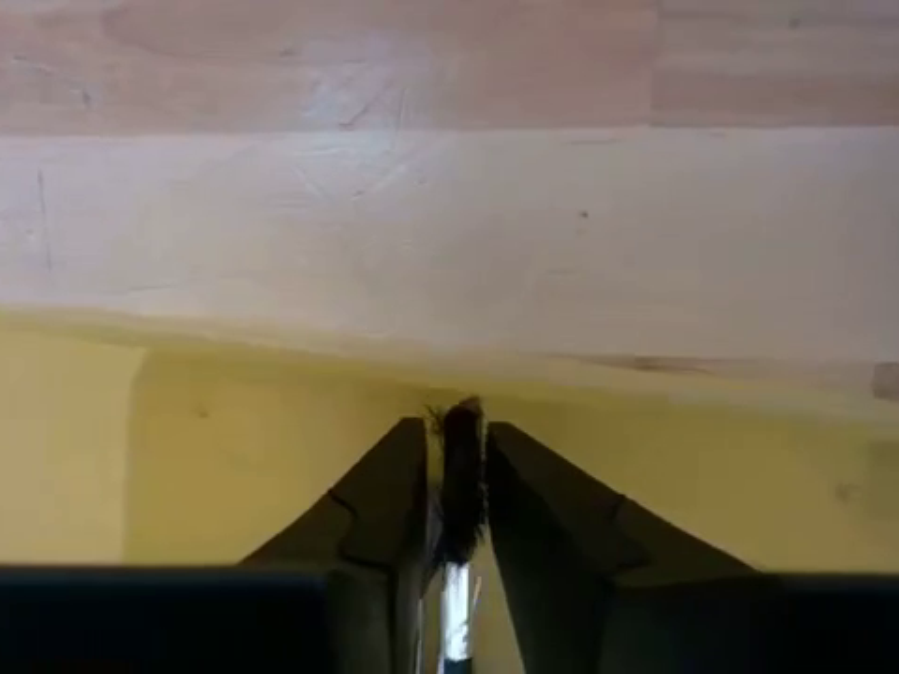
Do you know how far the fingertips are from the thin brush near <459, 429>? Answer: approx. 0.3 cm
